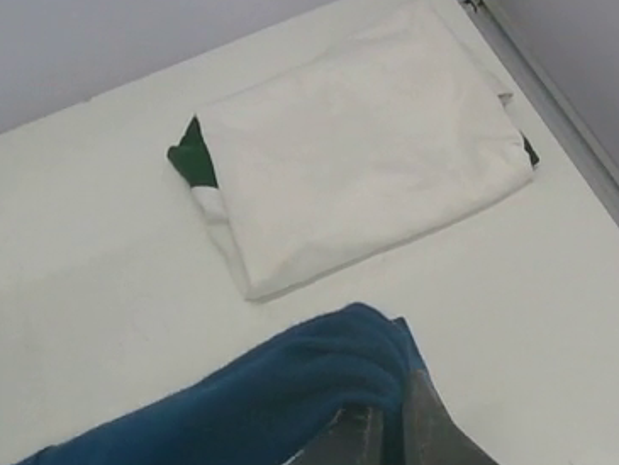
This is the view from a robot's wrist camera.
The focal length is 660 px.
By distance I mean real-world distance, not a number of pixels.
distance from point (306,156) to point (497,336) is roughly 234mm
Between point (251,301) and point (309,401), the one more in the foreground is point (309,401).
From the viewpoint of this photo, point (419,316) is 528mm away.
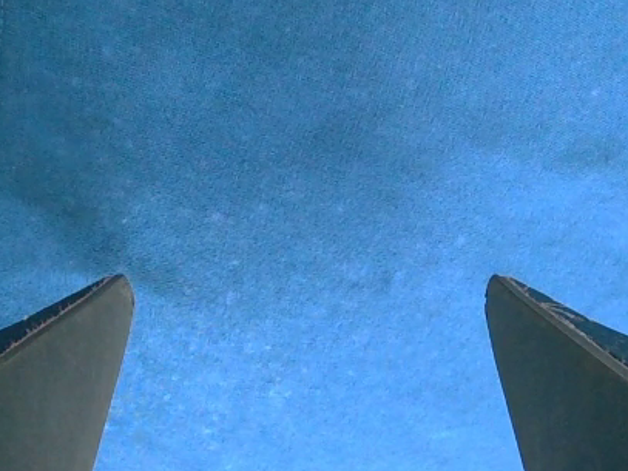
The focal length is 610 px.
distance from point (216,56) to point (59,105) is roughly 38mm
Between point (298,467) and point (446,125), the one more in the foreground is point (446,125).
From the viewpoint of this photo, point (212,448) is 206mm away.
